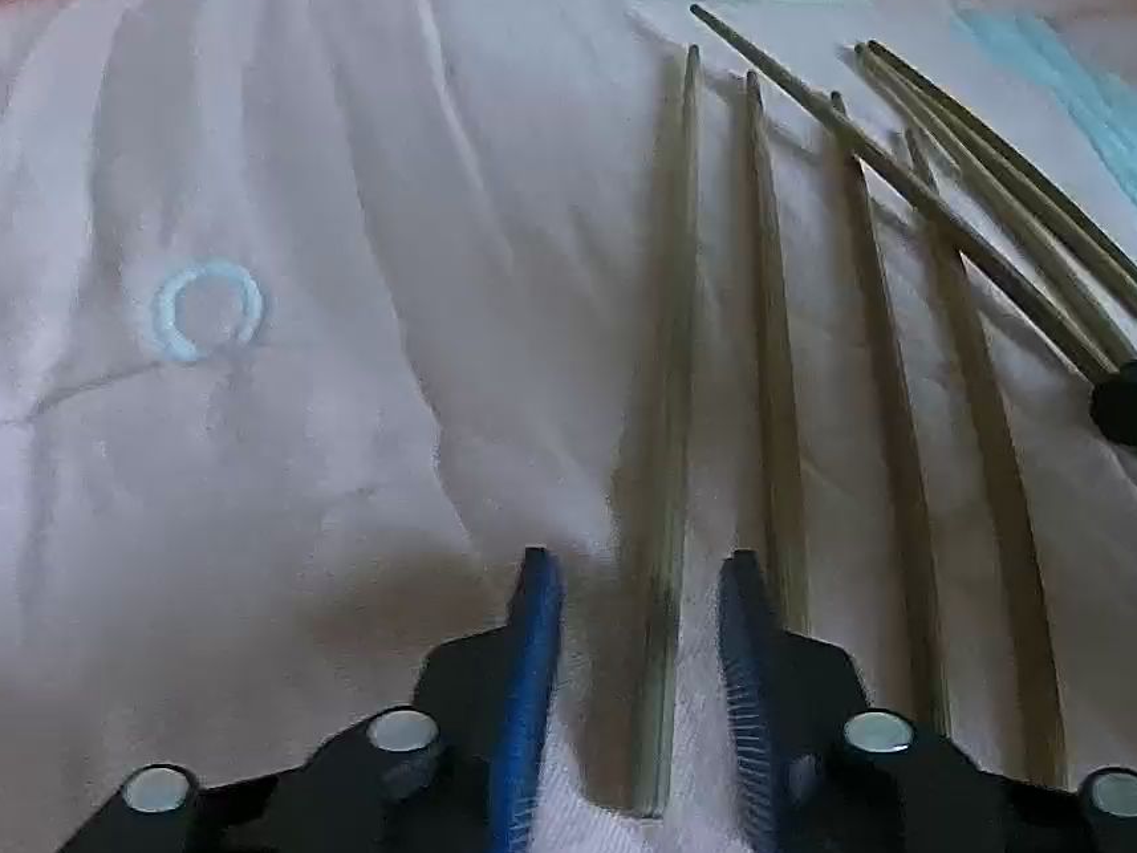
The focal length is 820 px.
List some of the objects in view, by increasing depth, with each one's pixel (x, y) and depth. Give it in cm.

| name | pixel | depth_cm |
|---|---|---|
| wooden chopstick | [1039, 702] | 14.1 |
| wooden chopstick | [658, 580] | 14.4 |
| wooden chopstick | [780, 451] | 16.8 |
| wooden chopstick | [904, 468] | 17.1 |
| wooden chopstick | [1076, 348] | 20.7 |

